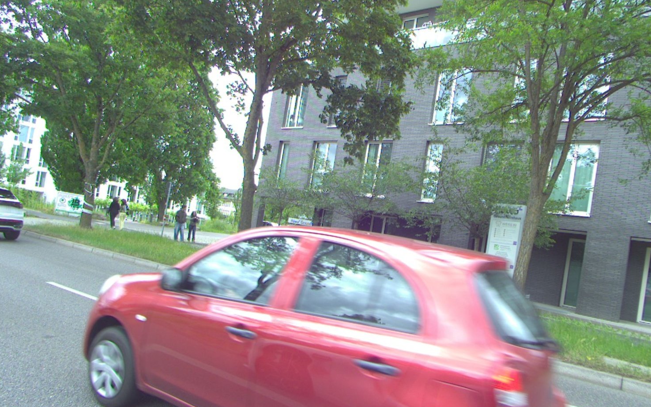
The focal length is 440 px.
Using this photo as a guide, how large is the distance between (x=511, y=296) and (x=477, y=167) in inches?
549

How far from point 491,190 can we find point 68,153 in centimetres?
2940

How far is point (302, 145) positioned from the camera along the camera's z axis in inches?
984

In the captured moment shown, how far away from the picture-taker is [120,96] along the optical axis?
18.7 metres

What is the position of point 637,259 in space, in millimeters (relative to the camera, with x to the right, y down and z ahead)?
(11412, 1961, 15039)

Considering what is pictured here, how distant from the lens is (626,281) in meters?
15.1

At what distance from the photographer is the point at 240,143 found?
1232 centimetres

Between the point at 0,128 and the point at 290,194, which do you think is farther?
the point at 0,128

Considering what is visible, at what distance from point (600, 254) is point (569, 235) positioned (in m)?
2.04

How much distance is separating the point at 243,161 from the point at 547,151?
25.3ft

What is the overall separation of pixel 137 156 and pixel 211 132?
6.01 meters

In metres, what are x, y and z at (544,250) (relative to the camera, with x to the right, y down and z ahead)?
(8.91, 1.85, 17.02)

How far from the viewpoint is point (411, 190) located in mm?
17586

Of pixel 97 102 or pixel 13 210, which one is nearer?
pixel 13 210

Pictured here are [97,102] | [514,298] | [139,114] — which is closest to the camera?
[514,298]

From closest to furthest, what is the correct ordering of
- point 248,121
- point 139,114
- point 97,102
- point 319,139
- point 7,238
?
point 248,121 → point 7,238 → point 97,102 → point 139,114 → point 319,139

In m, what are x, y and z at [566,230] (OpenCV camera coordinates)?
(9.26, 0.98, 16.07)

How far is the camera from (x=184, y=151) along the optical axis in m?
35.4

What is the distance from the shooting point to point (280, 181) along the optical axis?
71.9 feet

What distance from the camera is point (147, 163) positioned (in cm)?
3688

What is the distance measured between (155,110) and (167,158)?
18.5 m

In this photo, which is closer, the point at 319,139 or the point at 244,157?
the point at 244,157

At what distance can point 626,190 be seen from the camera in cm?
1446
